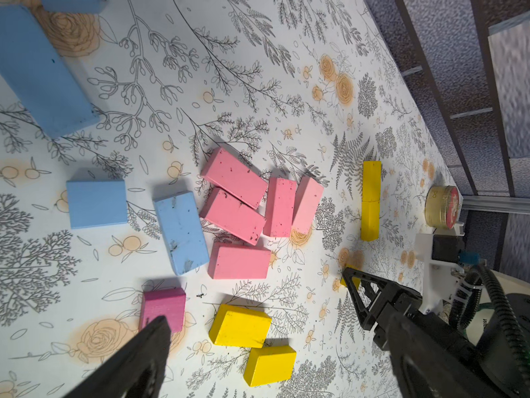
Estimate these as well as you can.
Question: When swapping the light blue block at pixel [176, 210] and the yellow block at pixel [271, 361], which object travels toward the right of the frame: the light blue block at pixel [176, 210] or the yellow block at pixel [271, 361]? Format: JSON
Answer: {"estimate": "the light blue block"}

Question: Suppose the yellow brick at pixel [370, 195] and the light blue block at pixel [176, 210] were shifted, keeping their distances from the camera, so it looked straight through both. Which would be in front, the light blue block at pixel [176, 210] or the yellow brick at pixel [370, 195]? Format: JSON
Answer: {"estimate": "the light blue block"}

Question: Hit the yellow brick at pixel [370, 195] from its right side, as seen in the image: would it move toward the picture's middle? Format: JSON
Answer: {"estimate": "yes"}

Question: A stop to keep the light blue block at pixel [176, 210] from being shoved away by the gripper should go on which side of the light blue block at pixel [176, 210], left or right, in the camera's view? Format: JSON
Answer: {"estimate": "left"}

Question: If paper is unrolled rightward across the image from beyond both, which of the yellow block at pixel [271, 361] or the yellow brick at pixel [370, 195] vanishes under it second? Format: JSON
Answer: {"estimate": "the yellow brick"}

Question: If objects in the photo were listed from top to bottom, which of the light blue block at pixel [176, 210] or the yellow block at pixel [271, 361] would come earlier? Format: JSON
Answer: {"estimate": "the light blue block"}

